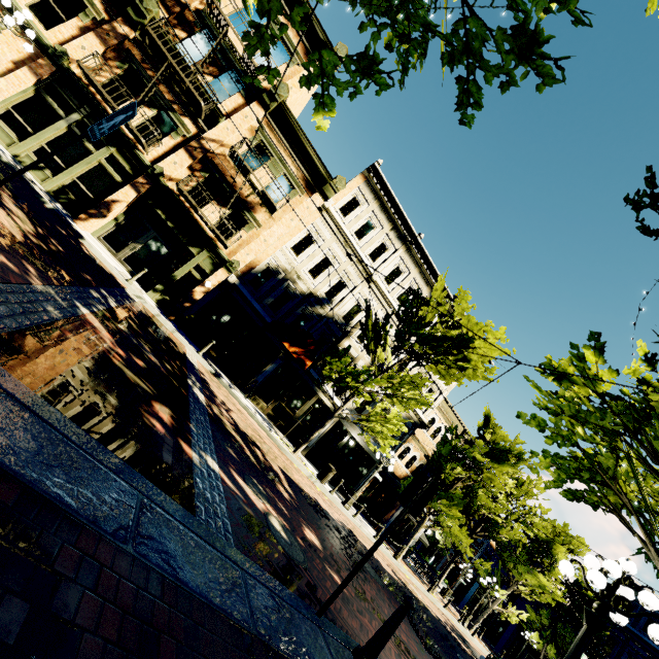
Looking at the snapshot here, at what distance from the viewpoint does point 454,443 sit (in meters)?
19.8

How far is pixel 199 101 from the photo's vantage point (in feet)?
46.5

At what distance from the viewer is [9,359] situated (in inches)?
113

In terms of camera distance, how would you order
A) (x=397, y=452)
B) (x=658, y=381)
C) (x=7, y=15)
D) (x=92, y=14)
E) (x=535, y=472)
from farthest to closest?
(x=397, y=452), (x=92, y=14), (x=7, y=15), (x=535, y=472), (x=658, y=381)

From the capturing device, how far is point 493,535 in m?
20.5

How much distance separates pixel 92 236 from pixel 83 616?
16.9 metres

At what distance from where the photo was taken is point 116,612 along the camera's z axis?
173 centimetres

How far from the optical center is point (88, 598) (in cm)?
165

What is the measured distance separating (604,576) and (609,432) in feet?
7.76

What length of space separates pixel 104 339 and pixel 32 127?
44.6 ft

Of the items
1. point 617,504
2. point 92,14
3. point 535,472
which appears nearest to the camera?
point 535,472

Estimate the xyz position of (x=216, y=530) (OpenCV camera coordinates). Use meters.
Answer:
(-1.24, 2.21, 3.62)

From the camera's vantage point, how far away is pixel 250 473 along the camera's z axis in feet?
22.4

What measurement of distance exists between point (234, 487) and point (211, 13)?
19284 millimetres

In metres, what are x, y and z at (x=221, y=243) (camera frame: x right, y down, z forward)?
(-5.21, -4.16, 15.95)

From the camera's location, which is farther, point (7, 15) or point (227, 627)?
point (7, 15)

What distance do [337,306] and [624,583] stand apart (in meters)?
15.9

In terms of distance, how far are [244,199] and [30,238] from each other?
440 inches

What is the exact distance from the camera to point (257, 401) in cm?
1839

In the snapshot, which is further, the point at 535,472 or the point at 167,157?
the point at 167,157

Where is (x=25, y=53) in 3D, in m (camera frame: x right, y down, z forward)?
(-11.63, -10.57, 12.59)

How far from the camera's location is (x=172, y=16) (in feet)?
47.2

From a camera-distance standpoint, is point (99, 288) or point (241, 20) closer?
point (99, 288)
